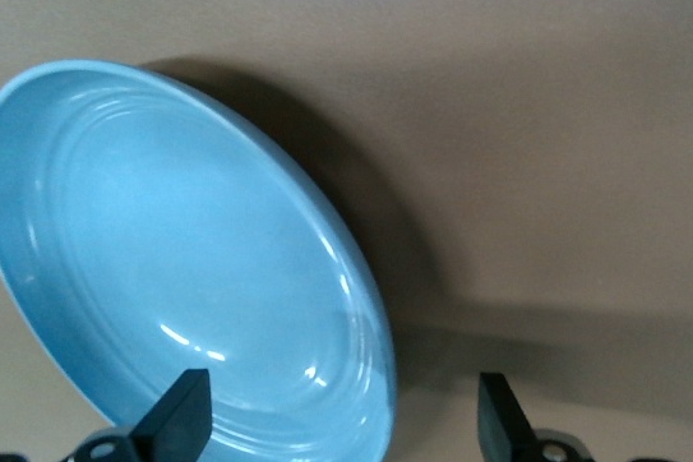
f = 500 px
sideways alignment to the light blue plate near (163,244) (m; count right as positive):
-0.080
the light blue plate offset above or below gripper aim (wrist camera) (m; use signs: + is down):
-0.039
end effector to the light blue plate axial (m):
0.050
